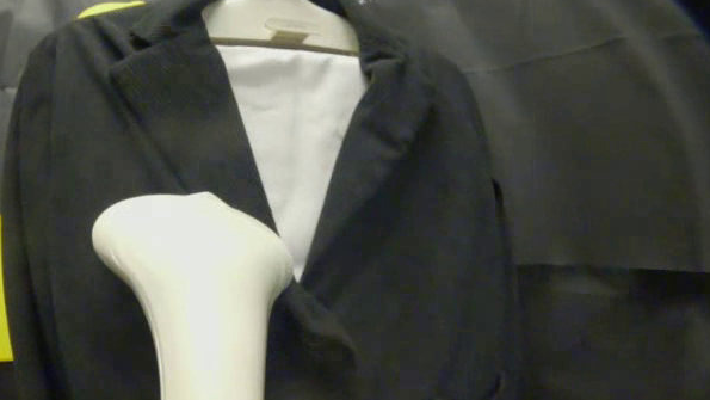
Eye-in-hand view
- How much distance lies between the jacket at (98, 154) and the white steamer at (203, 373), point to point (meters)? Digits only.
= 0.168
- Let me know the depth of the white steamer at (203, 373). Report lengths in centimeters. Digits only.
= 9.9
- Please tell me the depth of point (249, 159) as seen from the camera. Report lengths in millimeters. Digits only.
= 225
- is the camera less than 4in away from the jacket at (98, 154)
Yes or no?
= No
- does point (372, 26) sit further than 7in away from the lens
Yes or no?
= Yes
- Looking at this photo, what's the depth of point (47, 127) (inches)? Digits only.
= 7.4
